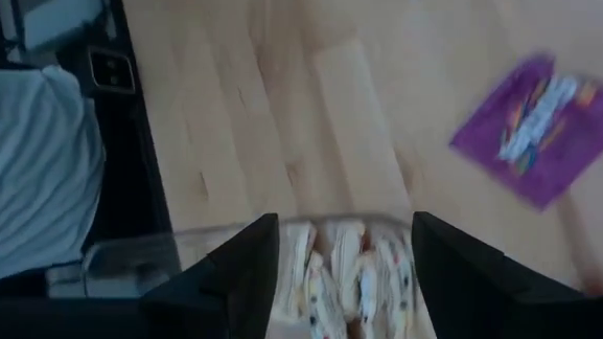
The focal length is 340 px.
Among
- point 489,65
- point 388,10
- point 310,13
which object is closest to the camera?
point 489,65

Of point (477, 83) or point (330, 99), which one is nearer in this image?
point (477, 83)

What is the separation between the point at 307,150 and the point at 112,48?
24.7 cm

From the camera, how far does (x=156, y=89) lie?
363mm

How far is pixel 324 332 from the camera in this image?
0.784 feet

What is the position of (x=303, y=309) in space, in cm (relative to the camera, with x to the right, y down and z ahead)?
(0.2, 10.7, 26.2)

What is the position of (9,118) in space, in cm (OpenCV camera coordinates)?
(-40.0, -7.0, 46.7)

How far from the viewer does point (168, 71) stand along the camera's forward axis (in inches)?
13.98

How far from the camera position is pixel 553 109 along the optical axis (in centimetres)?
20.6

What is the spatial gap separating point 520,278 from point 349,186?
20.6 centimetres

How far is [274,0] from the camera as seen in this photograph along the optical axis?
0.978 feet

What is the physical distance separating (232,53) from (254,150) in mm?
94

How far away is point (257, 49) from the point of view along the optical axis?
30.6 centimetres

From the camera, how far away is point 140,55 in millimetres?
374

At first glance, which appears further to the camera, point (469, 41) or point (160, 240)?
point (160, 240)

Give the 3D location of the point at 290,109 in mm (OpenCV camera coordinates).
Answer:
(-10, -51, 292)

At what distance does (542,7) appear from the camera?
0.211 m

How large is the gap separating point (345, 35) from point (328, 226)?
15.3 centimetres

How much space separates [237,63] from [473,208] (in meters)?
0.232

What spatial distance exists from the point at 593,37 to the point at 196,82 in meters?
0.310

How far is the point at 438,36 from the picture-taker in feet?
0.783

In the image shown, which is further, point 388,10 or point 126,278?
point 126,278

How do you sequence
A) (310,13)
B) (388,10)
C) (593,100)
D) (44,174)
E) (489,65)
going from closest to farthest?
(593,100)
(489,65)
(388,10)
(310,13)
(44,174)
